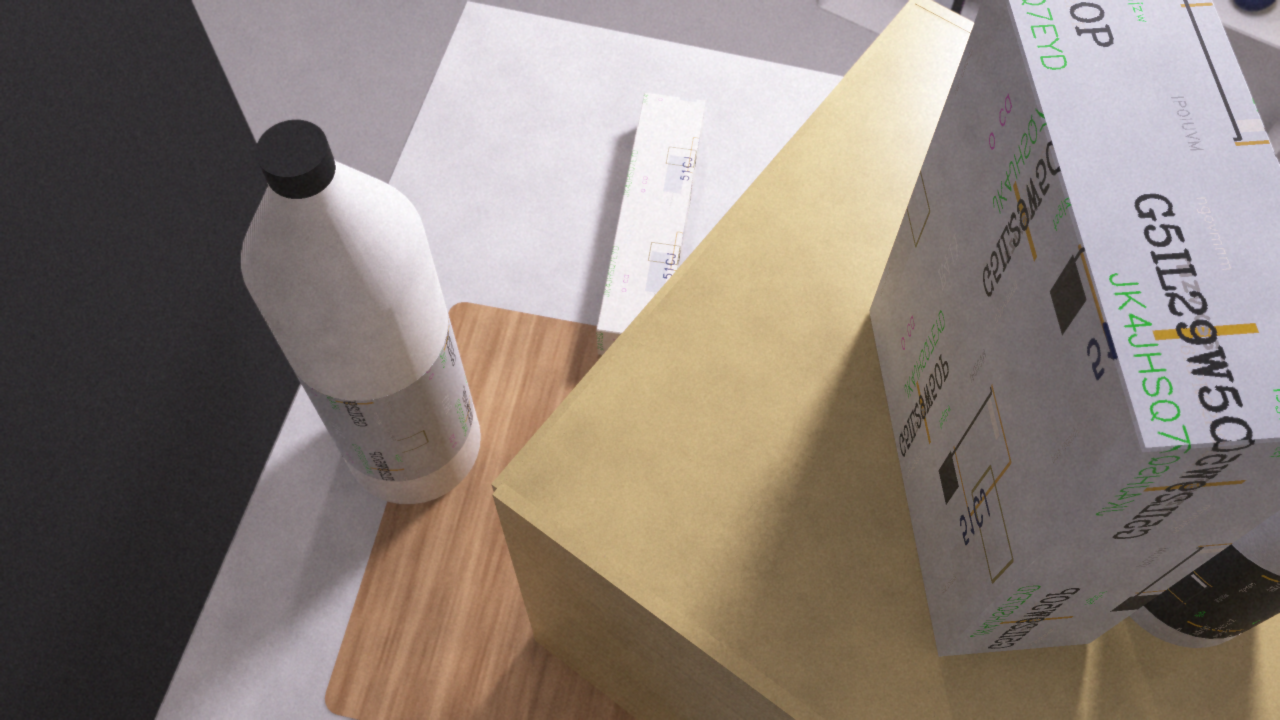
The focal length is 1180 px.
sensor-to-bottle at (x=360, y=317) distance: 21.4 inches
closest between the box at (x=652, y=210) and the spot at (x=1002, y=262): The spot at (x=1002, y=262)
the spot at (x=401, y=435) distance from viewpoint: 26.0 inches
the spot at (x=523, y=585) distance from viewpoint: 23.6 inches
the spot at (x=686, y=71) depth (from camera): 36.1 inches
the spot at (x=475, y=398) z distance from camera: 30.9 inches
